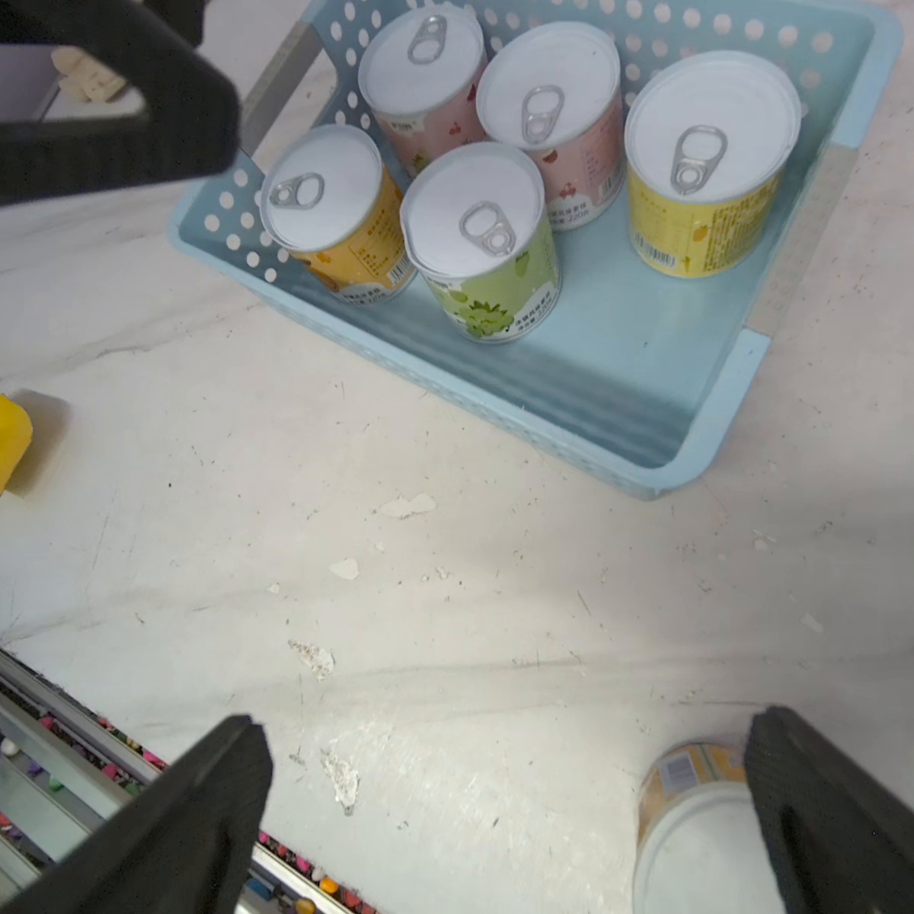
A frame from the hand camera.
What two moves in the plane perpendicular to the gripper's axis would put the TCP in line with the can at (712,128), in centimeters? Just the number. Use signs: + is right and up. [9.3, 10.4]
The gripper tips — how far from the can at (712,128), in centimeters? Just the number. 25.1
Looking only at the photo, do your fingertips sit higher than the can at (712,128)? no
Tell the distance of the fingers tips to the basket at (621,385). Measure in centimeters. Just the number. 20.8
